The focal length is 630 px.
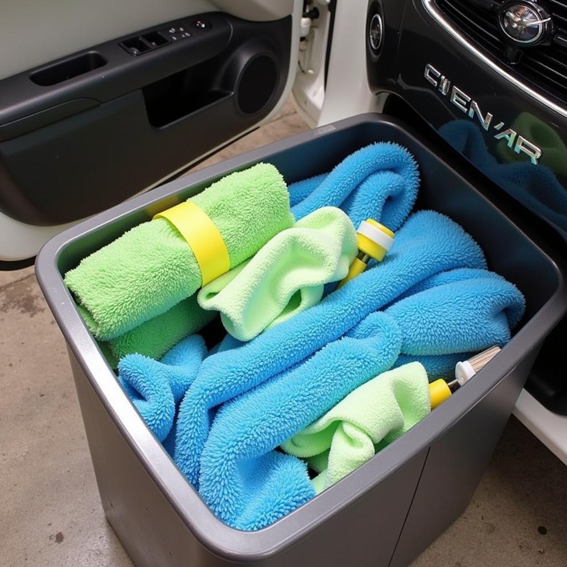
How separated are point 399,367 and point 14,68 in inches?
19.9

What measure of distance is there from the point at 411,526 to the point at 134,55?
577mm

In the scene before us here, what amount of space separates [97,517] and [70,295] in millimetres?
356

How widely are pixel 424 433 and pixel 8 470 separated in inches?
21.5

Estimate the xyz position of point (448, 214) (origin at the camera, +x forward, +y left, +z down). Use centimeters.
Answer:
(64, -17, -7)

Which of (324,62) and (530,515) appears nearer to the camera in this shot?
(530,515)

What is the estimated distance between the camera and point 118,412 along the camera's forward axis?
42 centimetres

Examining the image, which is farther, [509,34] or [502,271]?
[502,271]

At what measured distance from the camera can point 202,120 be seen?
32.6 inches

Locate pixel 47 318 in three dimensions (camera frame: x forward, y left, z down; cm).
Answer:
(89, 33, 5)

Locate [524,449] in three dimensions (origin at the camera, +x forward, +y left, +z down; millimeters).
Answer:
(788, -302, 209)

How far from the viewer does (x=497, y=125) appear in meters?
0.50

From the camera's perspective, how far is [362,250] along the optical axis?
0.58 metres

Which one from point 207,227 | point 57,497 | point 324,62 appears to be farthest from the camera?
point 324,62

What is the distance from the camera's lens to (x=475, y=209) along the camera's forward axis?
1.97ft

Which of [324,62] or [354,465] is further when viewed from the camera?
[324,62]

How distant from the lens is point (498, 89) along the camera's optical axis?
0.49 metres

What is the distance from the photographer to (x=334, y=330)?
520mm

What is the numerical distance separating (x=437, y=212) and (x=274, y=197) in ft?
0.60

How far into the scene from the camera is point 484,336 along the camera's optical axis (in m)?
0.53

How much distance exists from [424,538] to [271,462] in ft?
0.90

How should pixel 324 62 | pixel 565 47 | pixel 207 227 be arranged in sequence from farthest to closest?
pixel 324 62 → pixel 207 227 → pixel 565 47

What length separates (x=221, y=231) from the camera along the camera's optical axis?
0.54 meters
